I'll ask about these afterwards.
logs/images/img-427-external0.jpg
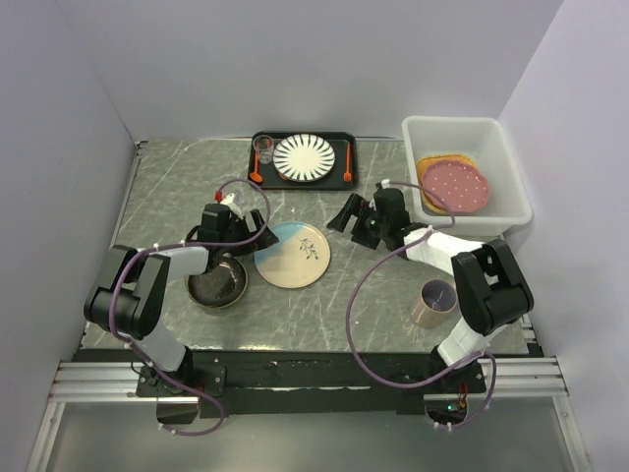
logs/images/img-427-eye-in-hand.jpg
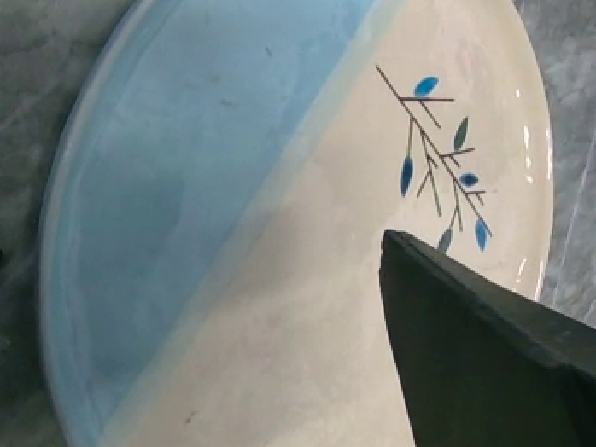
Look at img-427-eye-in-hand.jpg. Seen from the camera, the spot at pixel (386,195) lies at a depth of 222 millimeters.
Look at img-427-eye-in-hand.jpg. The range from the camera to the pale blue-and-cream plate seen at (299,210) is 198 millimeters.
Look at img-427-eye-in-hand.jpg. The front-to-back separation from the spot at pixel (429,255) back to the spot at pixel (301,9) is 55 millimeters.
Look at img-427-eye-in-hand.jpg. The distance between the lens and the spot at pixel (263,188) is 188 millimeters.
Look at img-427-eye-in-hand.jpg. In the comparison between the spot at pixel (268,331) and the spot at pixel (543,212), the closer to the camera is the spot at pixel (268,331).
